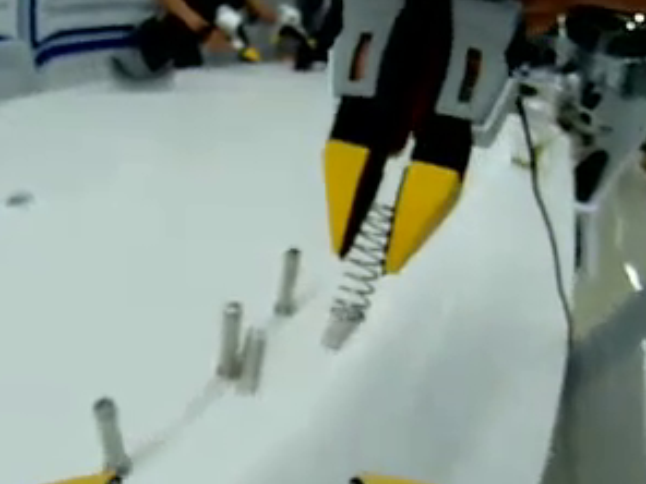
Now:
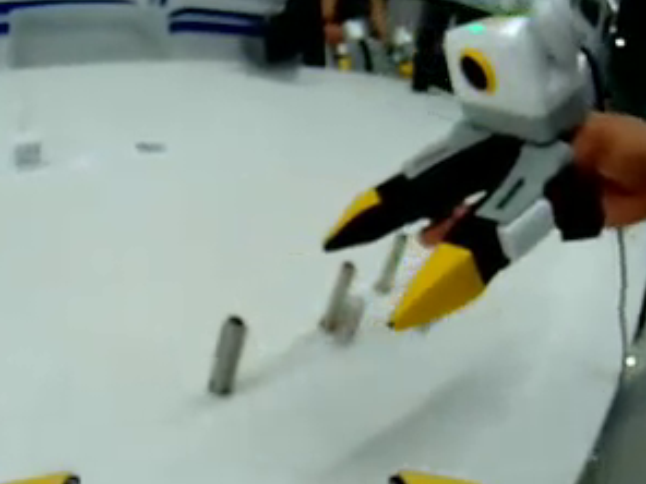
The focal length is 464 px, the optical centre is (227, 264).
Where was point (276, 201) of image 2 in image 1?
[156, 232]
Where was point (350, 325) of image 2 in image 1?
[253, 363]
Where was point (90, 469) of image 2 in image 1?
out of view
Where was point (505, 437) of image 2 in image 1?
[450, 448]
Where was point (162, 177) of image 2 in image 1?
[34, 232]
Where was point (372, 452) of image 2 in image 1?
out of view
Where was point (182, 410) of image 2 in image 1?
out of view
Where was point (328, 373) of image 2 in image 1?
[236, 428]
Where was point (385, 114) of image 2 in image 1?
[267, 103]
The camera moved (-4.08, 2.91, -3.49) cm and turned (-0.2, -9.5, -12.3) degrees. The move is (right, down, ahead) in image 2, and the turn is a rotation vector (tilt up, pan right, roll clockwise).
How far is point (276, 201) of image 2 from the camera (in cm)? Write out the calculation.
In image 1: (156, 232)
Lens distortion: small
Without the rotation = (156, 232) rotated by (0.2, 9.5, 12.3) degrees = (241, 225)
Shift in x = 241 - 276 = -35 px
Pixels from centre = 241 - 227 = 14 px
Depth = (focal length * move right - pixels from centre * move ahead) / shift = (464 * (-4.08) - 14 * (-3.49)) / (-35) = (-1893.12 - (-48.86)) / (-35) = -1844.26 / (-35) = 52.7 cm
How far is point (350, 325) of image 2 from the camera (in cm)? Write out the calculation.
In image 1: (253, 363)
Lens distortion: small
Without the rotation = (253, 363) rotated by (0.2, 9.5, 12.3) degrees = (309, 375)
Shift in y = 375 - 325 = 50 px
Pixels from centre = 375 - 264 = 111 px
Depth = (focal length * move down - pixels from centre * move ahead) / shift = (464 * 2.91 - 111 * (-3.49)) / 50 = (1350.24 - (-387.39)) / 50 = 1737.63 / 50 = 34.8 cm
